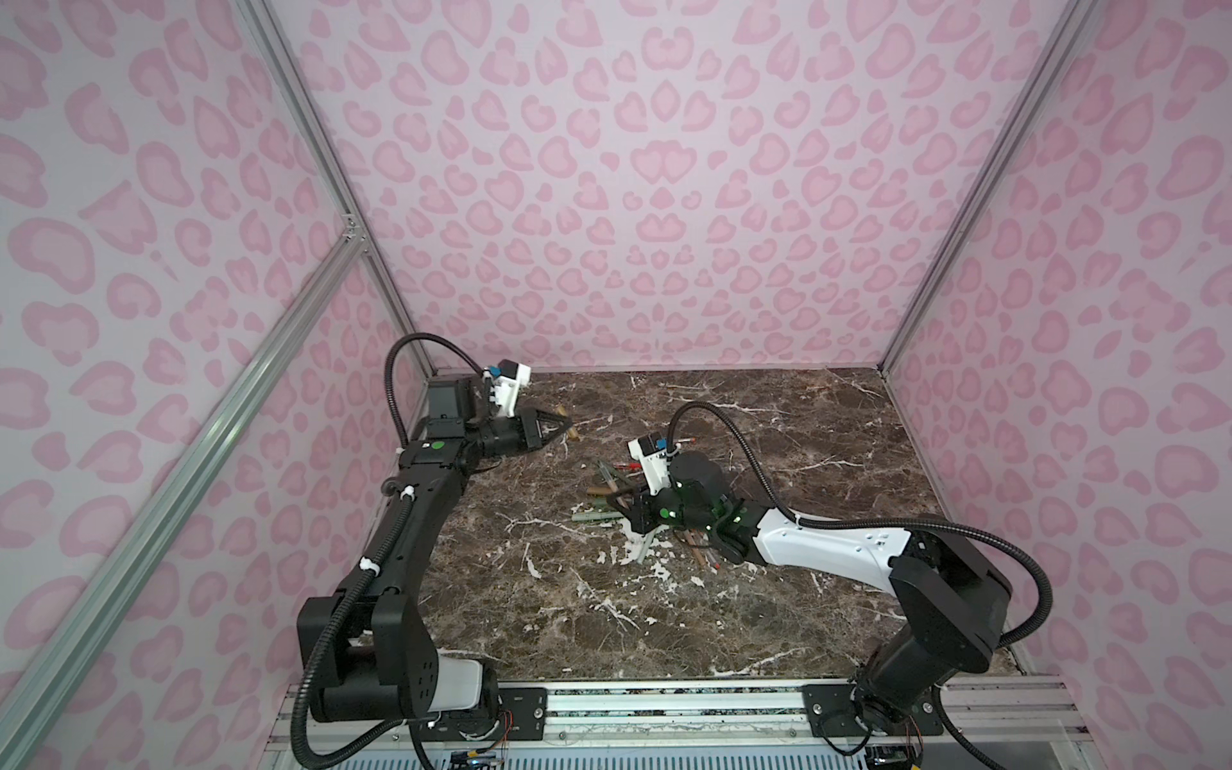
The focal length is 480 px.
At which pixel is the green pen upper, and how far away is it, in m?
(638, 486), 0.754 m
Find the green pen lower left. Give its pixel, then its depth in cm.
(590, 515), 96.3 cm
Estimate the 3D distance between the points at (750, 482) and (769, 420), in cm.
17.9
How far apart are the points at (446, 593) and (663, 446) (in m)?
0.50
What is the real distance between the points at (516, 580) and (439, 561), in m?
0.16
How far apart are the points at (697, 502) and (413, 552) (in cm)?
35.9
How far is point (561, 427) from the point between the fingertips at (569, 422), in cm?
2.4
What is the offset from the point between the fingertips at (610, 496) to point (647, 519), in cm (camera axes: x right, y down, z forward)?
6.1, 1.9, -8.4
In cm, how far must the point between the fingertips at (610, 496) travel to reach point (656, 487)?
10.9
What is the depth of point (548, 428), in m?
1.12
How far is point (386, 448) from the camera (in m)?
1.09
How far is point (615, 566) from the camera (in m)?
0.91
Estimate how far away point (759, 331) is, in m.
1.19
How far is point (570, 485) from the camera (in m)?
1.02
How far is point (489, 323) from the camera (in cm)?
116.3
